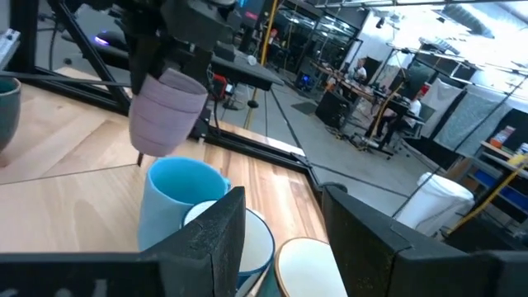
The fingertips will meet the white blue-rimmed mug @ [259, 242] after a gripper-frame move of 1 cm to the left, 11 cm down and 10 cm forward.
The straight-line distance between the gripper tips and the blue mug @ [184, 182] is 26 cm.
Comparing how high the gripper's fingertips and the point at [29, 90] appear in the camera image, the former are lower.
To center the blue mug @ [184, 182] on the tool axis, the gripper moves 11 cm to the left and 10 cm down.
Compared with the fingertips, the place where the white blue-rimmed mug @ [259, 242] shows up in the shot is lower.
